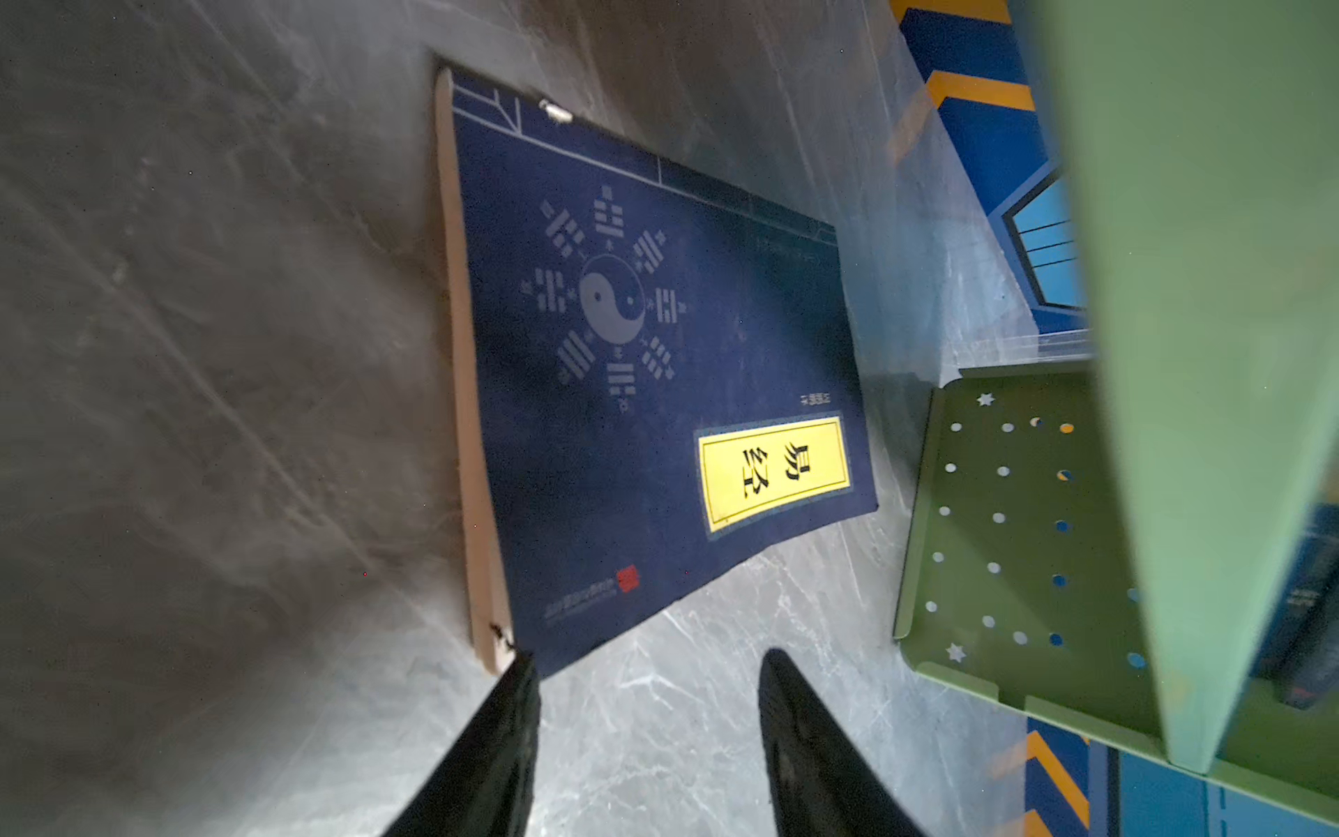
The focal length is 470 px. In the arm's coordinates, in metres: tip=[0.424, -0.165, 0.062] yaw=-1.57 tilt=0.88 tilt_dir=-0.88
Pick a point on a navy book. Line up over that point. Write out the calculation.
Navy book: pixel (653, 326)
Where the gripper would land: (570, 639)
Error right in the picture ≈ 0.038 m
Error up in the picture ≈ 0.079 m
Picture right, in the arm's axes = (cos(yaw), sin(yaw)) = (cos(-1.57), sin(-1.57)) = (0.001, -1.000)
Picture up, in the arm's axes = (-sin(yaw), cos(yaw)) = (1.000, 0.001)
Move = error right * picture right + error up * picture up = 0.038 * (0.001, -1.000) + 0.079 * (1.000, 0.001) = (0.079, -0.038) m
Target = tip + move = (0.424, -0.165) + (0.079, -0.038) = (0.503, -0.203) m
Length of the move = sqrt(0.079^2 + (-0.038)^2) = 0.088 m
Lined up before the move (within 0.02 m)? 0.088 >= 0.02, so no
